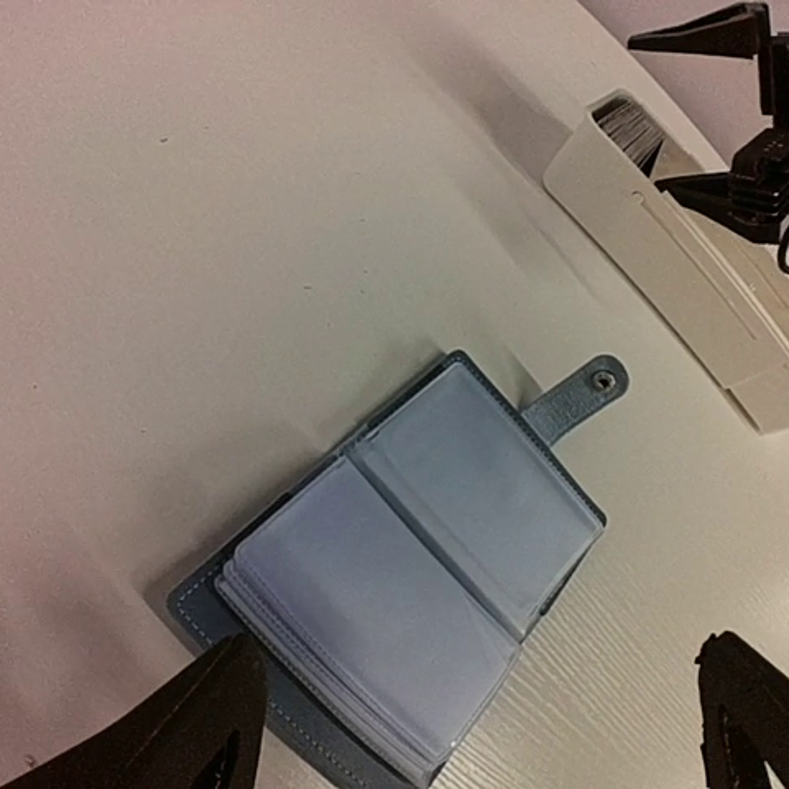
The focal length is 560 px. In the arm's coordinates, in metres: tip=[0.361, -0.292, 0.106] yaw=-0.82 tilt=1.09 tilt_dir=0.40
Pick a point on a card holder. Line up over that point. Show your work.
Card holder: at (405, 559)
Where the gripper would land: (332, 674)
Offset right in the image ≈ 0.023 m
Offset up in the image ≈ 0.041 m
Image right, in the arm's axes = (cos(yaw), sin(yaw)) = (cos(-0.82), sin(-0.82)) = (0.682, -0.731)
Image up, in the arm's axes = (-sin(yaw), cos(yaw)) = (0.731, 0.682)
Move = offset right × image right + offset up × image up = 0.023 × (0.682, -0.731) + 0.041 × (0.731, 0.682) = (0.046, 0.011) m
New position = tip + move = (0.361, -0.292) + (0.046, 0.011) = (0.407, -0.281) m
Length of the move = √(0.046² + 0.011²) = 0.047 m
Lined up to begin with (within 0.02 m)? 0.047 ≥ 0.02, so no
